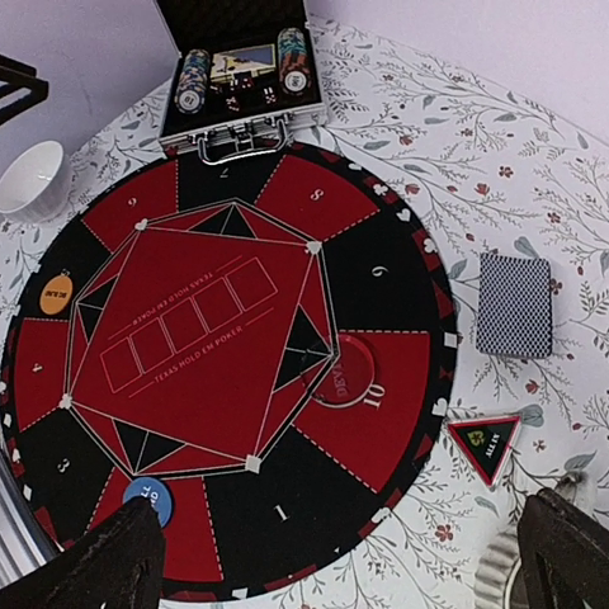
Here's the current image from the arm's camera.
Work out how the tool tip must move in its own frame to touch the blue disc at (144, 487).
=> Left 162 mm, down 189 mm and forward 159 mm
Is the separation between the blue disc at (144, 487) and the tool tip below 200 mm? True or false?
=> False
